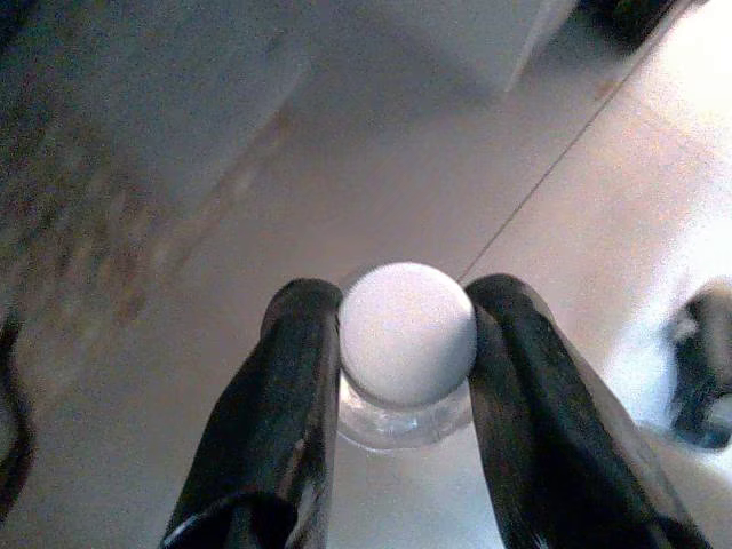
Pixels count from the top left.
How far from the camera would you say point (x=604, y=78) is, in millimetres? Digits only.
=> 603
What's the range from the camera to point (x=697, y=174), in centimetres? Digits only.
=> 58.9
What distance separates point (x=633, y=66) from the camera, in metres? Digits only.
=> 0.599
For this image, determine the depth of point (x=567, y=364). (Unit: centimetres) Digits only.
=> 6.6
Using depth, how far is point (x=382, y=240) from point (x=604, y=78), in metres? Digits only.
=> 0.359
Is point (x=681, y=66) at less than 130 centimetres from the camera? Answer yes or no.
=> yes
